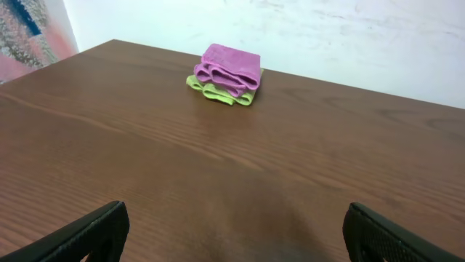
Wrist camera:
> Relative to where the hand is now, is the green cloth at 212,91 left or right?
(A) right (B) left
B
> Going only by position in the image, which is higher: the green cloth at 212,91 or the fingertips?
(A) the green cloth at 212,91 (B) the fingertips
A
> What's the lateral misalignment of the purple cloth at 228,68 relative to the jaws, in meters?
Left: 0.011 meters
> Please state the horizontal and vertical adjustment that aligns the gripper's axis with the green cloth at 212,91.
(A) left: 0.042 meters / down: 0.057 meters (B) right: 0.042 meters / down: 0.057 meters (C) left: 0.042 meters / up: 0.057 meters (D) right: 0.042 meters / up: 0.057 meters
A
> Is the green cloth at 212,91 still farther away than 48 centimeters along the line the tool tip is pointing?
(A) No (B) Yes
A
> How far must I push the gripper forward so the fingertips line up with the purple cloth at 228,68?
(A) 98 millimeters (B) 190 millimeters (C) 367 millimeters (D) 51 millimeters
C
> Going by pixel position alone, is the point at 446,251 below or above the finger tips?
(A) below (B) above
A
